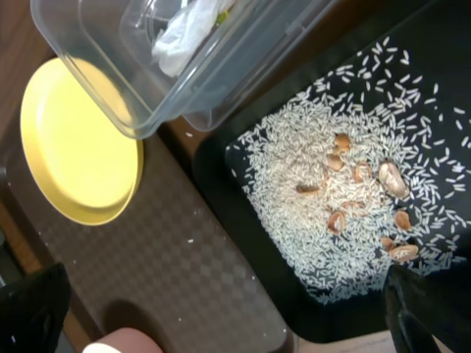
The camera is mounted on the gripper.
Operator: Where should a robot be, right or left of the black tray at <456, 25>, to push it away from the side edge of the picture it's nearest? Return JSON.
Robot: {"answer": "right"}
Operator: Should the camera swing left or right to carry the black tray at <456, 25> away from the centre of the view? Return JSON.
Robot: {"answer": "left"}
